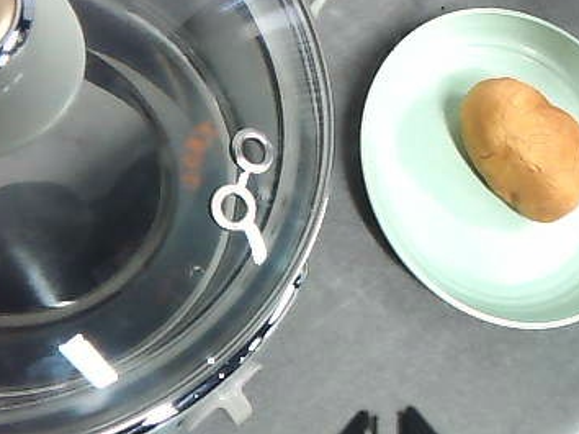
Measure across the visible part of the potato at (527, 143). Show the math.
True size ≈ 6.2 cm
Edges: (491, 188), (556, 108)
Size in the image = √((556 - 491)² + (188 - 108)²) = 103 px
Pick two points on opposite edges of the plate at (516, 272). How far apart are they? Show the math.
True size ≈ 20.1 cm
Edges: (509, 12), (509, 325)
Size in the image = 325 - 12 = 313 px
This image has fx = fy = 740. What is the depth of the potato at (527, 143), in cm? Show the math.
Distance = focal length × true size / size in the image = 740 × 6.2 / 103 = 44.5 cm
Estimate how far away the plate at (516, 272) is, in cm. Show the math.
Distance = focal length × true size / size in the image = 740 × 20.1 / 313 = 47.5 cm
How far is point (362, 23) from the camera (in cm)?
46.6
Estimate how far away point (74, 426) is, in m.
0.237
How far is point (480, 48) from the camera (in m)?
0.483
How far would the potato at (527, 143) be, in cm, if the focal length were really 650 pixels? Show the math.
Distance = focal length × true size / size in the image = 650 × 6.2 / 103 = 39.1 cm
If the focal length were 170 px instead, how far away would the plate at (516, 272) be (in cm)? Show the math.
Distance = focal length × true size / size in the image = 170 × 20.1 / 313 = 10.9 cm
